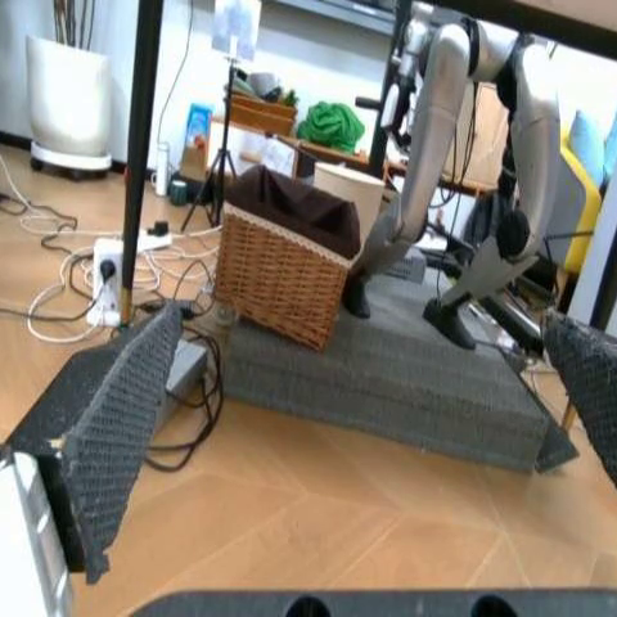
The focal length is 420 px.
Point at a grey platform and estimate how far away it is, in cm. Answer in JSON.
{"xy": [388, 378], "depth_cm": 96.7}
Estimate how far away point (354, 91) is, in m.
2.493
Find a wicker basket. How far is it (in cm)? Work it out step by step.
Position in the image: (280, 279)
Endpoints: (220, 252), (337, 306)
Size in pixels = √((337 − 220)² + (306 − 252)²) = 129 px
Real size ≈ 28.5 cm
Depth = focal length × real size / size in pixels = 420 × 28.5 / 129 = 92.8 cm
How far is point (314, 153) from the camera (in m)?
2.256
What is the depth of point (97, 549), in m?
0.075
